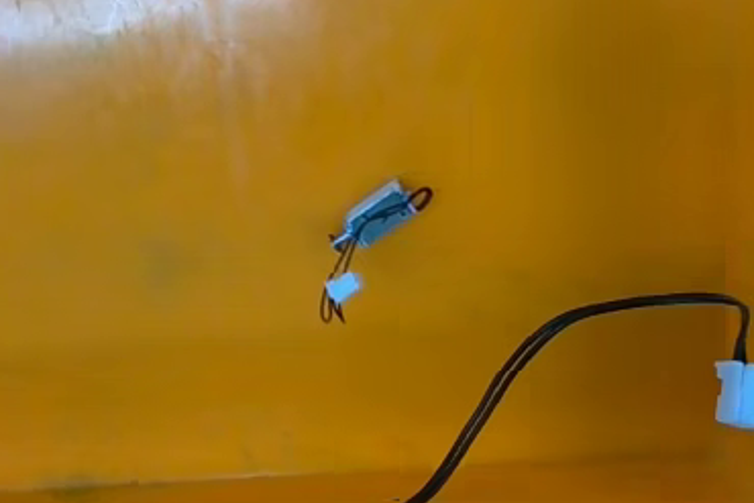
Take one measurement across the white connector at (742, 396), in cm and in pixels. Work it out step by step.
True size ~ 2.2 cm
Endpoints: (742, 361), (742, 430)
Size in pixels = 430 - 361 = 69 px
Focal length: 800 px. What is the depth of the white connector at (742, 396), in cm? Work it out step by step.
Distance from the camera = focal length * true size / size in pixels = 800 * 2.2 / 69 = 25.5 cm
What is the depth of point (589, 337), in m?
0.262
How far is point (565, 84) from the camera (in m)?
0.240
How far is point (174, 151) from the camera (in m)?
0.251
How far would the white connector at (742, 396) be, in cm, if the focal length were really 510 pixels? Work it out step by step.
Distance from the camera = focal length * true size / size in pixels = 510 * 2.2 / 69 = 16.3 cm
